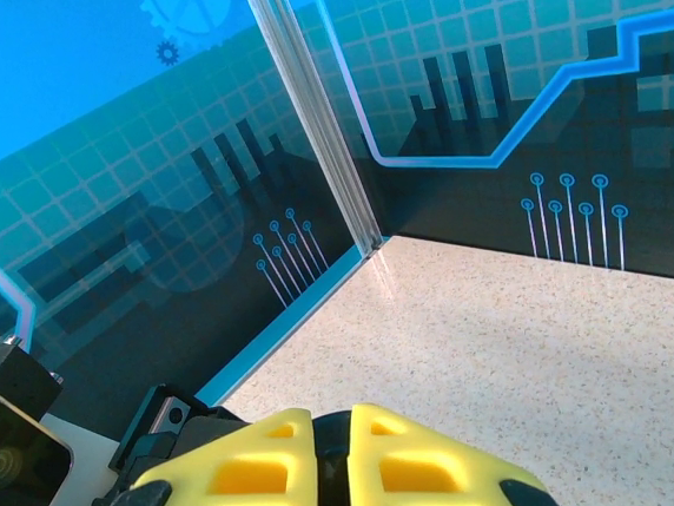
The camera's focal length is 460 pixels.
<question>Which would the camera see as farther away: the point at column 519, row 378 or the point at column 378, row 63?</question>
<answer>The point at column 378, row 63</answer>
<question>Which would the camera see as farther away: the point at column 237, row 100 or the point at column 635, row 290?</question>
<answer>The point at column 237, row 100</answer>
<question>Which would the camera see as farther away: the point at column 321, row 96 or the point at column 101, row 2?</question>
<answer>The point at column 321, row 96</answer>
